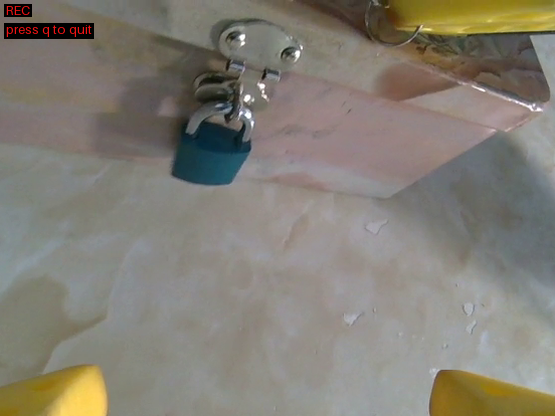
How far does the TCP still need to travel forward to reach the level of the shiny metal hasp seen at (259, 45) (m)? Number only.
0.043
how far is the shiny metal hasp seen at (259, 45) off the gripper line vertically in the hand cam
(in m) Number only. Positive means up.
0.073
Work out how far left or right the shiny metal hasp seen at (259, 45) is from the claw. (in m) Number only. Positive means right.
-0.003
